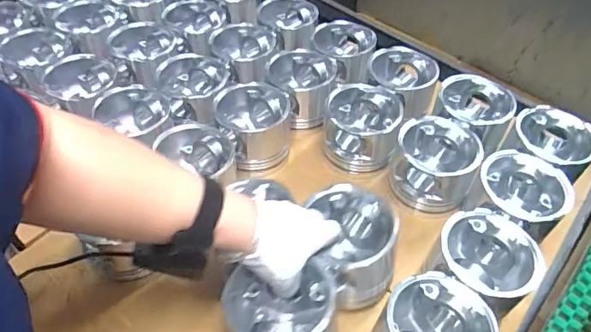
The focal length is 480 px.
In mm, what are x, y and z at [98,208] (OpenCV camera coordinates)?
(-153, 33, 373)

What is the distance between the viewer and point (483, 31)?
170.1 cm

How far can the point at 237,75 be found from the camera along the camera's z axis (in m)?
0.800

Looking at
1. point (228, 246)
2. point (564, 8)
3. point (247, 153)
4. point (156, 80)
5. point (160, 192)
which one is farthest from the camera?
point (564, 8)

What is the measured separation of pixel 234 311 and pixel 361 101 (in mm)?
371

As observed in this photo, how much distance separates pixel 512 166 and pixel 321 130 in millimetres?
298

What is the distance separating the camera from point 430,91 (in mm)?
735

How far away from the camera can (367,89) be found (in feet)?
2.401

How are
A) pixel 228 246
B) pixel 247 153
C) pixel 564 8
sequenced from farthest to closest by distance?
1. pixel 564 8
2. pixel 247 153
3. pixel 228 246

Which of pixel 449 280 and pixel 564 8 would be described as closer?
pixel 449 280

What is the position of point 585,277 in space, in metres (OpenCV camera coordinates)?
(0.342, 0.132, 0.566)

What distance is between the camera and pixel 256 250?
439 mm

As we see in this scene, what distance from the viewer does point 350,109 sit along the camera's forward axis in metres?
0.750

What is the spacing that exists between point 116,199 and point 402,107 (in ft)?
1.508

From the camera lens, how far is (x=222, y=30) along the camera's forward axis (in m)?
0.822

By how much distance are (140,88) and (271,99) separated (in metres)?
0.198

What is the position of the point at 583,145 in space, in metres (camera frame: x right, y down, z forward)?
(0.424, -0.030, 0.706)

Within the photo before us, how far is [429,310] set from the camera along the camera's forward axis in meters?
0.538

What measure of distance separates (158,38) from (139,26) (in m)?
0.040

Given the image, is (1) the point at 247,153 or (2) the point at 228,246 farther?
(1) the point at 247,153

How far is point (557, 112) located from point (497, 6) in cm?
103.6

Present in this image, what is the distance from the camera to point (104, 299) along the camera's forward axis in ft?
1.959

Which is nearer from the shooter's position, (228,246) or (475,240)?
(228,246)
